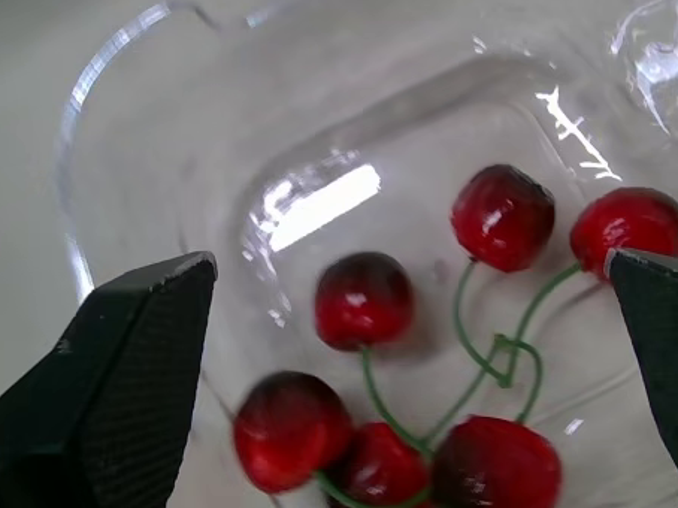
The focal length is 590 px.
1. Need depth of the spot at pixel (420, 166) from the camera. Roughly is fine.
Approx. 200 mm
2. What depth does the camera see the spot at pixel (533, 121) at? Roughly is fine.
Approx. 194 mm
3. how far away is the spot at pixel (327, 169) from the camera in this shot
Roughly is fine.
Approx. 208 mm
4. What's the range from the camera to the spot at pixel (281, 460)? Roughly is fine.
Approx. 152 mm
